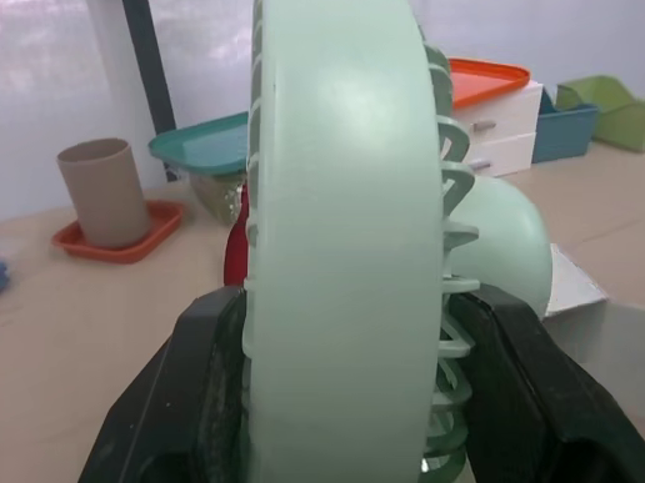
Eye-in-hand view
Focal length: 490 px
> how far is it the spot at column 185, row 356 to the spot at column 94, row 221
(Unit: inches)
18
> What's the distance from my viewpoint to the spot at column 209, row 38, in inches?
29
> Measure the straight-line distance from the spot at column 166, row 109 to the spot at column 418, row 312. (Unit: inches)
29
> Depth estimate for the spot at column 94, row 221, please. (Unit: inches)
18
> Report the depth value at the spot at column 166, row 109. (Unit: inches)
28
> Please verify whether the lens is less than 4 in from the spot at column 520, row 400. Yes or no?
yes
